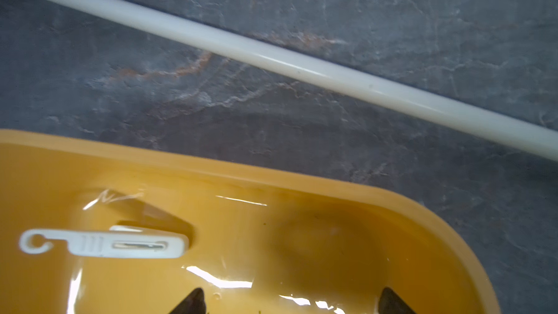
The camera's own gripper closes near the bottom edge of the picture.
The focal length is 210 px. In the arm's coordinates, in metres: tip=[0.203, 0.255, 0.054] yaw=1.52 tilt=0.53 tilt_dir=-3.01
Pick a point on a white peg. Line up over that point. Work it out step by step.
White peg: at (103, 244)
Spot straight below the gripper: (298, 270)
Error right in the image ≈ -0.123 m
Error up in the image ≈ 0.016 m
Image right, in the arm's axes = (cos(yaw), sin(yaw)) = (cos(1.52), sin(1.52)) = (0.051, 0.999)
Image up, in the arm's axes = (-sin(yaw), cos(yaw)) = (-0.999, 0.051)
Move = error right × image right + error up × image up = -0.123 × (0.051, 0.999) + 0.016 × (-0.999, 0.051) = (-0.022, -0.122) m
Target = tip + move = (0.203, 0.255) + (-0.022, -0.122) = (0.181, 0.133) m
Distance to move = √((-0.022)² + (-0.122)²) = 0.124 m
Lined up already (within 0.02 m)? 0.124 ≥ 0.02, so no
